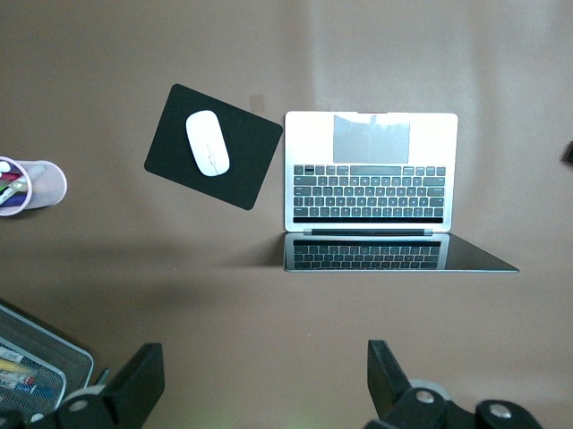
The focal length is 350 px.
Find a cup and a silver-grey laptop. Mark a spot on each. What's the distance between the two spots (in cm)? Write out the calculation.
Cup: pixel (42, 180), depth ≈ 57.5 cm
Silver-grey laptop: pixel (369, 176), depth ≈ 61.7 cm
Gap in the image plane ≈ 55.5 cm
Depth gap = 61.7 - 57.5 = 4.2 cm
Straight-line distance = √(gap in the image plane² + depth gap²) = √(55.5² + 4.2²) = 55.7 cm
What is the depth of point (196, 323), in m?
0.65
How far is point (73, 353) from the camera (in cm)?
61.5
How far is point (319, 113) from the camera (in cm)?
60.3
